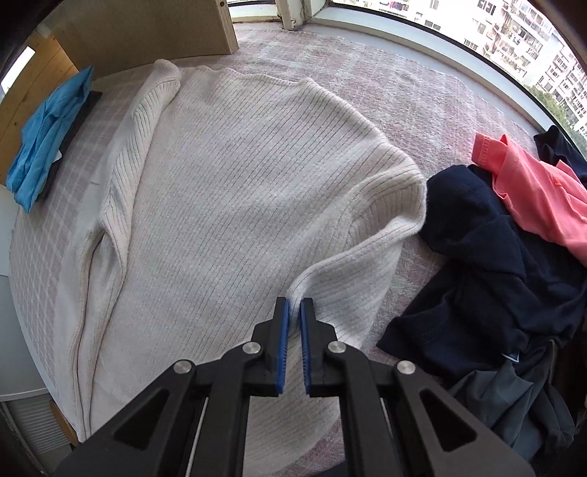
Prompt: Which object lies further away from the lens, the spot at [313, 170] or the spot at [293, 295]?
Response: the spot at [313, 170]

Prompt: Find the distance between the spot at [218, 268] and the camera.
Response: 14 cm

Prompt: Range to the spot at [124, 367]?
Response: 13 cm

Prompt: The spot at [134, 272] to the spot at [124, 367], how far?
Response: 9 cm

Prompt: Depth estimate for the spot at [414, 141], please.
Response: 14 cm

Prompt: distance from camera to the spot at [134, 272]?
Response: 14 cm

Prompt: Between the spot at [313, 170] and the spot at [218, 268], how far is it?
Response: 9 cm

